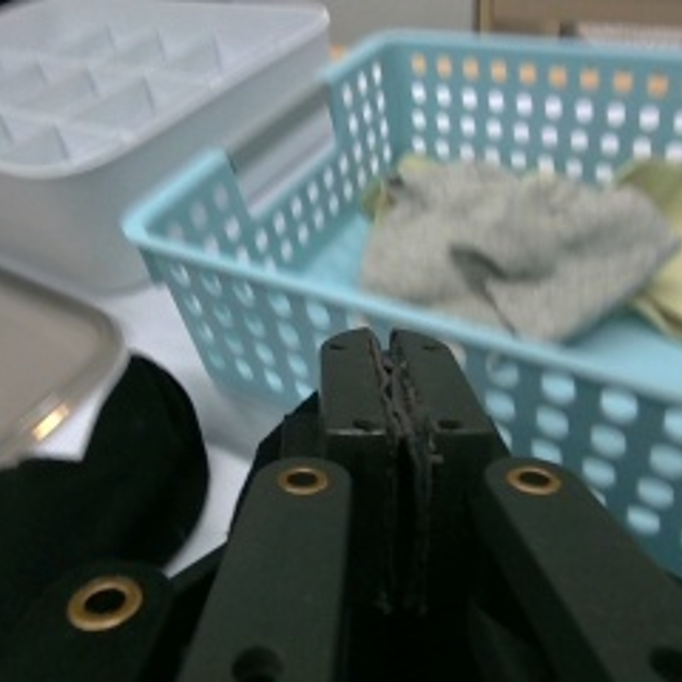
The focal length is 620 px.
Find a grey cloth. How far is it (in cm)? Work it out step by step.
Pixel: (504, 248)
Edge pixels: (372, 226), (649, 275)
Span in the image = sqrt((649 - 372)^2 + (275 - 226)^2) = 281 px
Physical span: about 12.8 cm
Depth = focal length * physical span / span in the image = 620 * 12.8 / 281 = 28.2 cm
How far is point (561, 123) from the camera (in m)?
0.312
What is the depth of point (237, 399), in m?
0.267
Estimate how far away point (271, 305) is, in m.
0.205
